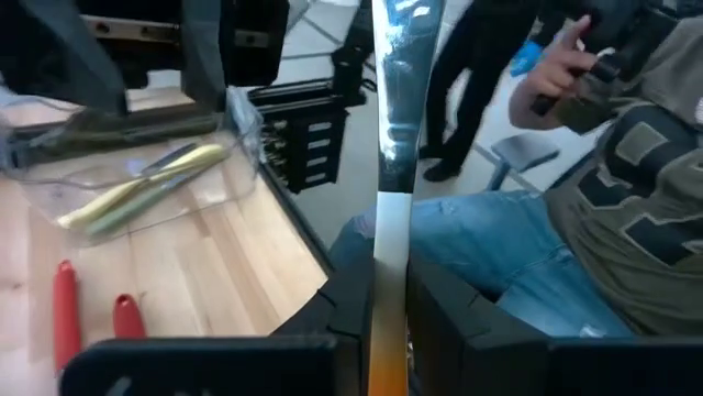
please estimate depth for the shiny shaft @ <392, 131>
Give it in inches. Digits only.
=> 4
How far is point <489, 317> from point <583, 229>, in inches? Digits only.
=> 27
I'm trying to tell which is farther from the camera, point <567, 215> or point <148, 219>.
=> point <567, 215>
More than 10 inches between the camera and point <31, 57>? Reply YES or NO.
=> NO
